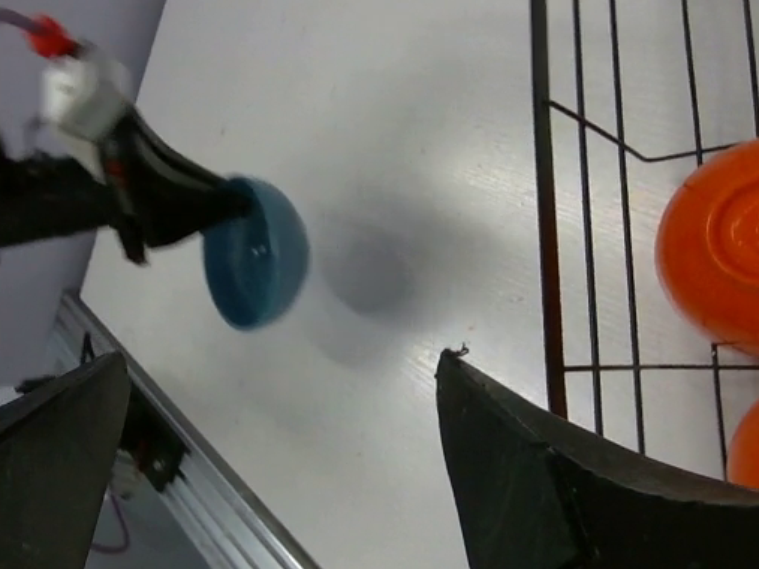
Input: If the photo were flipped vertically, which side would the blue bowl @ column 256, row 252 be on, left or right?
Output: left
Input: Would the test x > width / 2 evaluate to true for the blue bowl @ column 256, row 252?
Output: no
